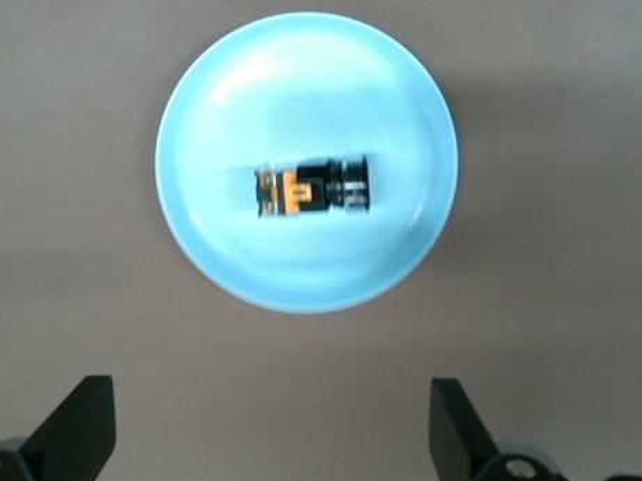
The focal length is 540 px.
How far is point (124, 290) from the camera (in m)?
0.368
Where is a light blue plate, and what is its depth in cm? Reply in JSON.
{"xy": [293, 88], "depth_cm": 33.4}
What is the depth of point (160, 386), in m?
0.384
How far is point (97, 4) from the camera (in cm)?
32.7
